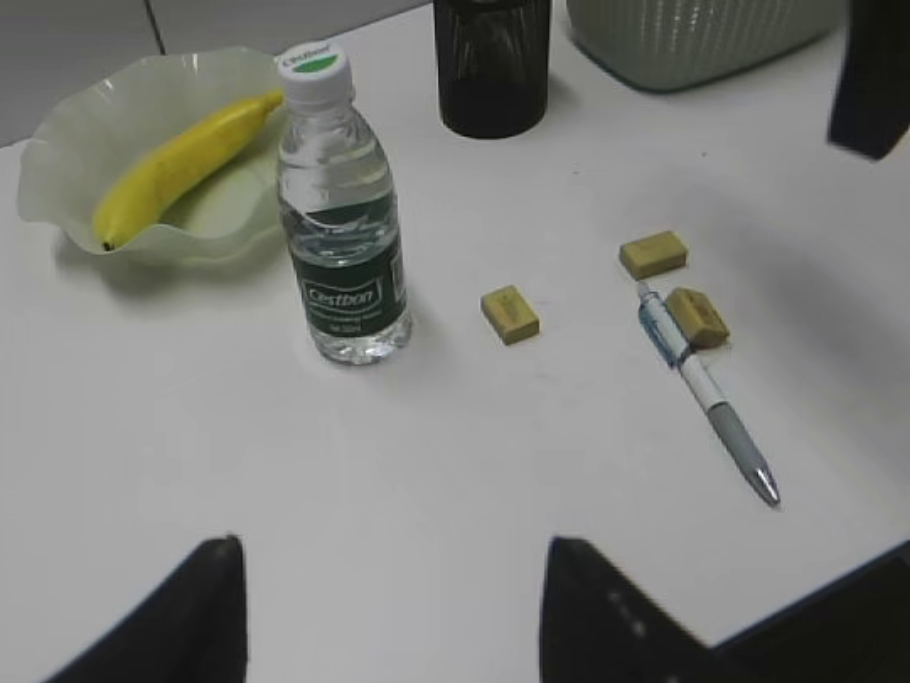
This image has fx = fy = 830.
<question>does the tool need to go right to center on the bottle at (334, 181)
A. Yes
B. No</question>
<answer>B</answer>
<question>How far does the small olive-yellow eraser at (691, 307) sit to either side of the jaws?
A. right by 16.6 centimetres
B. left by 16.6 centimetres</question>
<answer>A</answer>
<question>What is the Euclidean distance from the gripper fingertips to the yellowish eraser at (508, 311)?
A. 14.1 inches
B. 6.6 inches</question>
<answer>A</answer>
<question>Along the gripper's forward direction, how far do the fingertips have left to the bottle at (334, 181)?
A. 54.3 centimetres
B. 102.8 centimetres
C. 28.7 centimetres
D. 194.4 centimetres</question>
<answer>C</answer>
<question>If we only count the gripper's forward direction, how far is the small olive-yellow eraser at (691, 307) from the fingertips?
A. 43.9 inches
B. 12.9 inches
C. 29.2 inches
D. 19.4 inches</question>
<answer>B</answer>
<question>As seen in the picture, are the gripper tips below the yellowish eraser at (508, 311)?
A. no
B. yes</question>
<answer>B</answer>
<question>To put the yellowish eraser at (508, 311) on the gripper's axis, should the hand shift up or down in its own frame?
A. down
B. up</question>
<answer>A</answer>
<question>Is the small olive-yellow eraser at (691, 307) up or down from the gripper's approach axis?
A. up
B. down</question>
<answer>B</answer>
